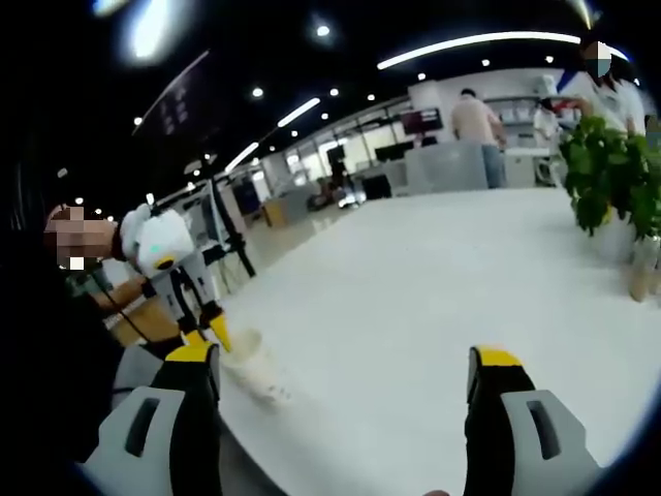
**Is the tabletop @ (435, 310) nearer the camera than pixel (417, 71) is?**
yes

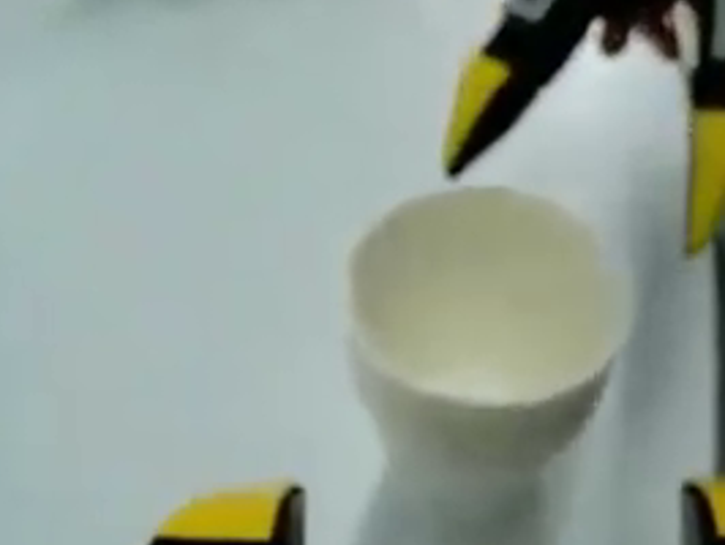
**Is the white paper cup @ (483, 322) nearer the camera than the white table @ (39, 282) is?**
yes

